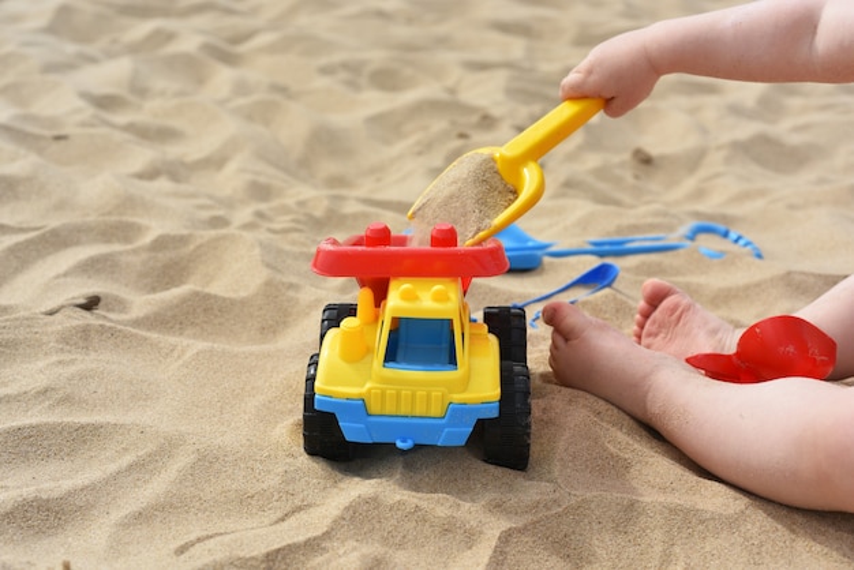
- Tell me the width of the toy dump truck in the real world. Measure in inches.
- 6.4 inches.
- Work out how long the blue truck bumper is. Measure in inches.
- 4.4 inches.
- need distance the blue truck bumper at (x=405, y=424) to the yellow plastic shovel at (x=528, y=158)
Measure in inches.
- 9.6 inches.
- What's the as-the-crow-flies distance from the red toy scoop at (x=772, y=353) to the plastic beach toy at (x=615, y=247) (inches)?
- 12.8 inches.
